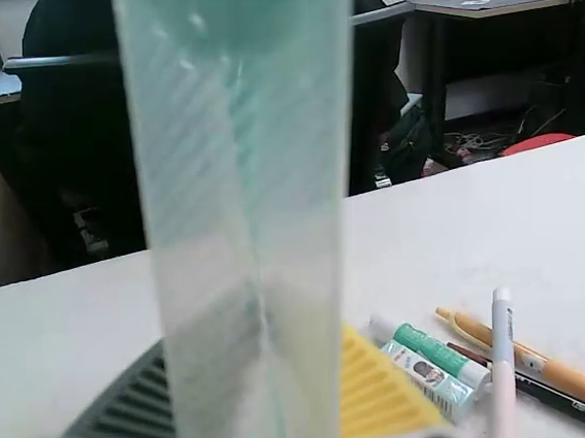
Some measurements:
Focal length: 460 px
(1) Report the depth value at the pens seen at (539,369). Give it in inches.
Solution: 10.8in
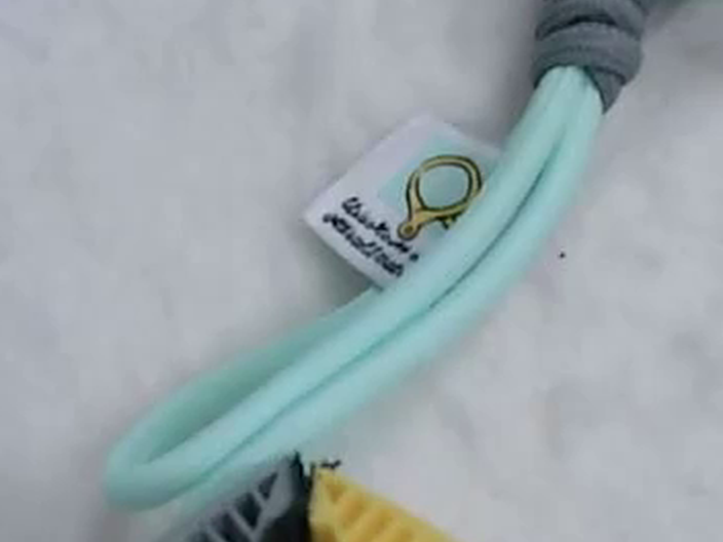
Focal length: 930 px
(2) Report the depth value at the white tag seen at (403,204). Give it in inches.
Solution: 6.6in
